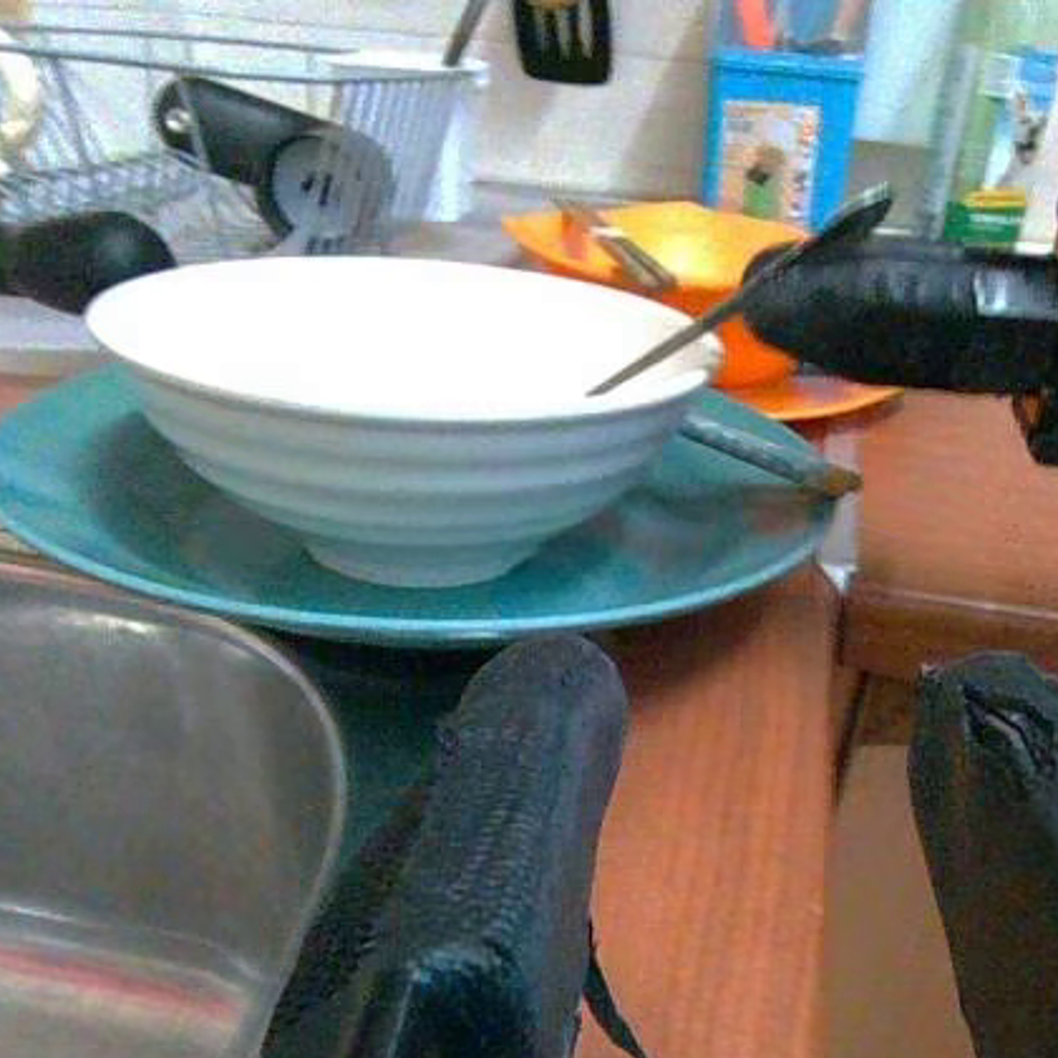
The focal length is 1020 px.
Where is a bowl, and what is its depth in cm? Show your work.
Pixel: (437, 442)
Opposite edges: (144, 408), (670, 436)
Size in pixels = sqrt((670 - 144)^2 + (436 - 408)^2) = 527 px
Real size: about 11.9 cm
Depth = focal length * real size / size in pixels = 1020 * 11.9 / 527 = 23.0 cm
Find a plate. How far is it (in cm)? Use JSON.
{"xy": [76, 477], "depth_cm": 26.1}
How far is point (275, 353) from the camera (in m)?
0.302
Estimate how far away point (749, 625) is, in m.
0.295
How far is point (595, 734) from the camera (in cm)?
8.9
